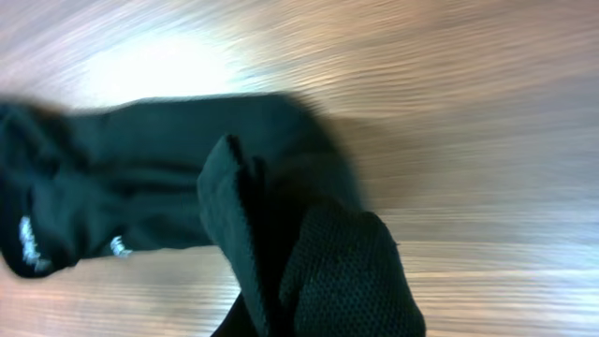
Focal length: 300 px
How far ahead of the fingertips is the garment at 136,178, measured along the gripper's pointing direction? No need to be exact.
Roughly 18 centimetres.

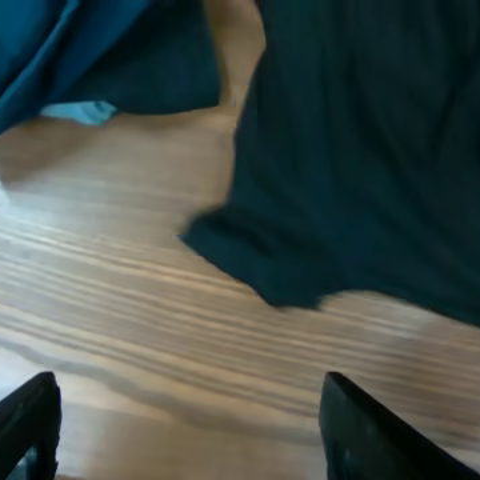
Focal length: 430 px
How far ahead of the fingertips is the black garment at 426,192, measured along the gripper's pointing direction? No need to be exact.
Roughly 30 centimetres.

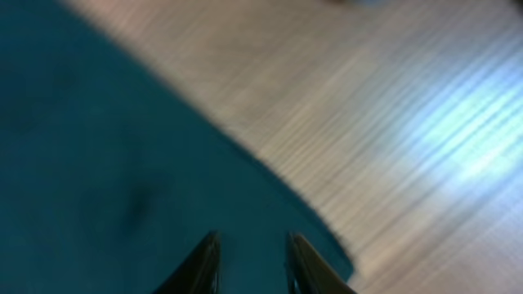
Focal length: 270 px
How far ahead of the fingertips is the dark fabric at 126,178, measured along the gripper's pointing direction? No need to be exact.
Roughly 9 centimetres.

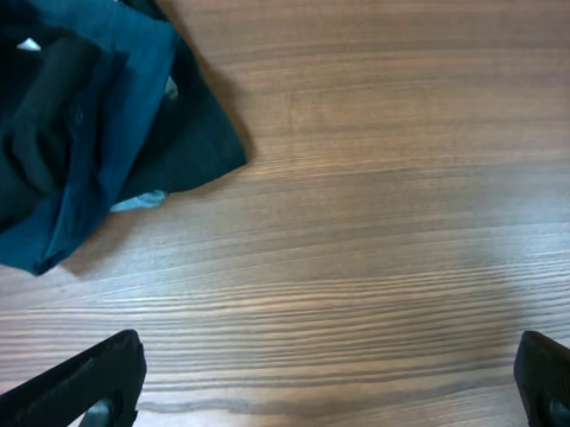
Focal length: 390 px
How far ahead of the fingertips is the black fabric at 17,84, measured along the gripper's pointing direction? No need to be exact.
Roughly 22 centimetres.

